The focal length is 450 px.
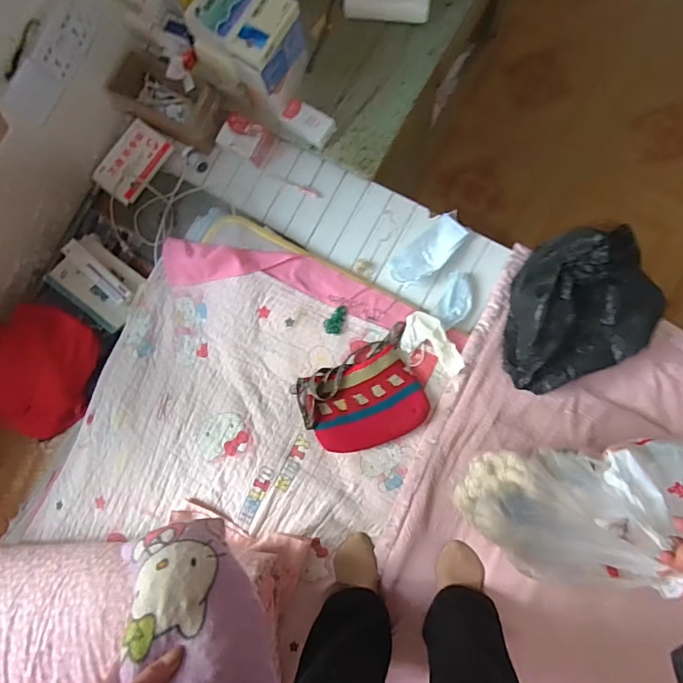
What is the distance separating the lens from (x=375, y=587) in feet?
2.856

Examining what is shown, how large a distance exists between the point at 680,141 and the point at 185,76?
164.2cm

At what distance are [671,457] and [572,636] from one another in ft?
1.529

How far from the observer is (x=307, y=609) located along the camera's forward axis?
0.885 metres

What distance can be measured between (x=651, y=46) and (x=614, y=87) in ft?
0.510

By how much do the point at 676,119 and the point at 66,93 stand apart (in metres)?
1.858

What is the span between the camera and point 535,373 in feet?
2.693

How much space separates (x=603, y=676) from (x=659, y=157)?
63.70 inches

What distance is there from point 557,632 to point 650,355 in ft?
1.805

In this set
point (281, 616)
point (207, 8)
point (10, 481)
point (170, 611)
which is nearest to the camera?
point (170, 611)

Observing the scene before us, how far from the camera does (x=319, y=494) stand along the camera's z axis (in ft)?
2.960

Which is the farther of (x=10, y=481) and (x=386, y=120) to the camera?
(x=10, y=481)

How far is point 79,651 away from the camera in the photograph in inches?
27.65

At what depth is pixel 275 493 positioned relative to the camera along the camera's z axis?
906mm

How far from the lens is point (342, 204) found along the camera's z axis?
966 millimetres

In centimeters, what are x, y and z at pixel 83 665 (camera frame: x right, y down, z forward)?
(-40.3, 50.7, 70.0)

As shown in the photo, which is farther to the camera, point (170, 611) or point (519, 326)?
point (519, 326)

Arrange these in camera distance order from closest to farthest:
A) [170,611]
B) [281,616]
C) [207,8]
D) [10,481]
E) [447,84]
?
1. [170,611]
2. [207,8]
3. [281,616]
4. [10,481]
5. [447,84]

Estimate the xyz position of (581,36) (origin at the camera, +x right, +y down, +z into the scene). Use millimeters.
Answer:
(884, -1124, 1647)

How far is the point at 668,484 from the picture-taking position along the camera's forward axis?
0.555 metres

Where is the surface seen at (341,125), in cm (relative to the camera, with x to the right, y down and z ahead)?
(0.1, -44.8, 92.8)

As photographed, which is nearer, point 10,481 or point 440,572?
point 440,572

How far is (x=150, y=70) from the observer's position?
37.57 inches
